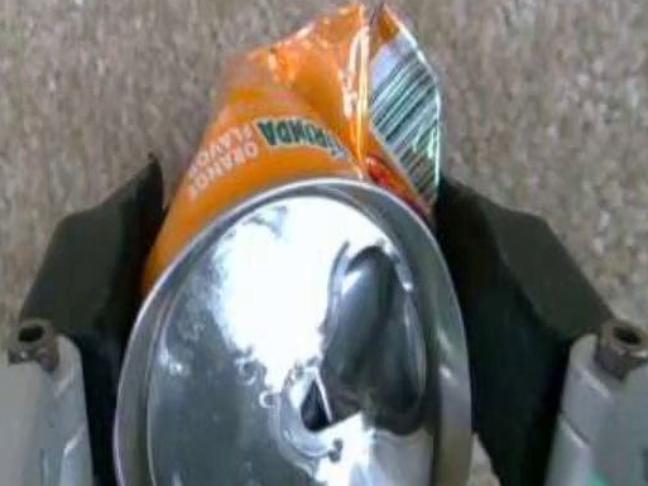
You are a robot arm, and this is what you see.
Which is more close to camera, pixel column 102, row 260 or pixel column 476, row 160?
pixel column 102, row 260

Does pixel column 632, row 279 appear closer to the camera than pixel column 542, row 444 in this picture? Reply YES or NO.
NO.

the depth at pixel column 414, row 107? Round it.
It's about 12 centimeters away.

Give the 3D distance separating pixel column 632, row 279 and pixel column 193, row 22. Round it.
They're about 10 centimeters apart.

